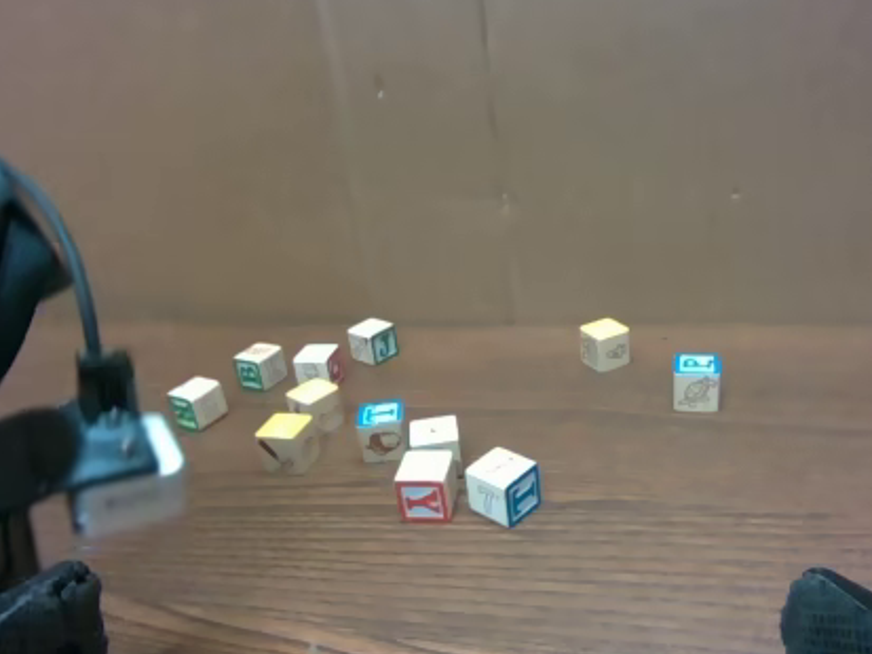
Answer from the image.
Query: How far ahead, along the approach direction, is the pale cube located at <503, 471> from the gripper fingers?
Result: 25.5 centimetres.
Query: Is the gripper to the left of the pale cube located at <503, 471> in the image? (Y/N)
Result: Y.
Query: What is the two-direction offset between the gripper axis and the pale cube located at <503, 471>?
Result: Right by 2.4 centimetres, then down by 15.4 centimetres.
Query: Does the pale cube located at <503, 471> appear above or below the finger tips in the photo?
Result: Above.
